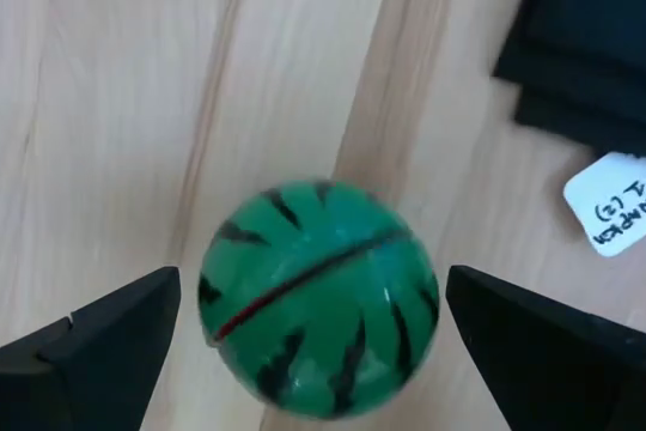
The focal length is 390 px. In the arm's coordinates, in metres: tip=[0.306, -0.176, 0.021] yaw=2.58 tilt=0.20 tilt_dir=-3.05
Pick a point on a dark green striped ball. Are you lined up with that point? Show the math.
Dark green striped ball: at (317, 323)
Spot straight below the gripper: (317, 287)
Offset right in the picture ≈ -0.008 m
Offset up in the picture ≈ 0.005 m, ignoring height (the point only appears below the landing spot because of the viewpoint)
Picture right, in the arm's axes = (cos(yaw), sin(yaw)) = (cos(2.58), sin(2.58)) = (-0.846, 0.533)
Picture up, in the arm's axes = (-sin(yaw), cos(yaw)) = (-0.533, -0.846)
Move = offset right × picture right + offset up × picture up = -0.008 × (-0.846, 0.533) + 0.005 × (-0.533, -0.846) = (0.004, -0.008) m
New position = tip + move = (0.306, -0.176) + (0.004, -0.008) = (0.310, -0.184) m
Length of the move = √(0.004² + (-0.008)²) = 0.009 m
Lined up (within 0.02 m)? 0.009 < 0.02, so yes
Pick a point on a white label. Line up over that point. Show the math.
White label: at (617, 205)
Spot straight below the gripper: (317, 287)
Offset right in the picture ≈ 0.118 m
Offset up in the picture ≈ 0.017 m
Picture right, in the arm's axes = (cos(yaw), sin(yaw)) = (cos(2.58), sin(2.58)) = (-0.846, 0.533)
Picture up, in the arm's axes = (-sin(yaw), cos(yaw)) = (-0.533, -0.846)
Move = offset right × picture right + offset up × picture up = 0.118 × (-0.846, 0.533) + 0.017 × (-0.533, -0.846) = (-0.109, 0.049) m
New position = tip + move = (0.306, -0.176) + (-0.109, 0.049) = (0.197, -0.127) m
Length of the move = √((-0.109)² + 0.049²) = 0.120 m
Lined up before the move (within 0.02 m)? 0.120 ≥ 0.02, so no
